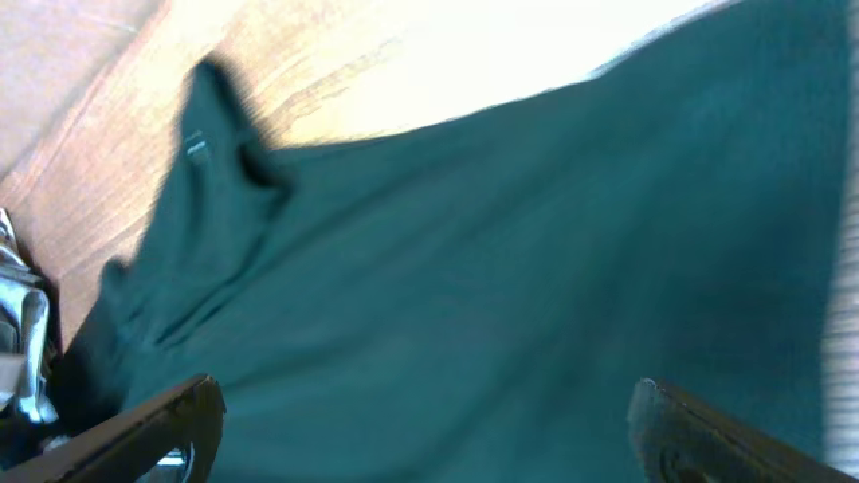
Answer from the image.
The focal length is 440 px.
<question>35 centimeters forward along the gripper axis — would that still leave it short of the black fabric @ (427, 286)? True or false?</question>
<answer>False</answer>
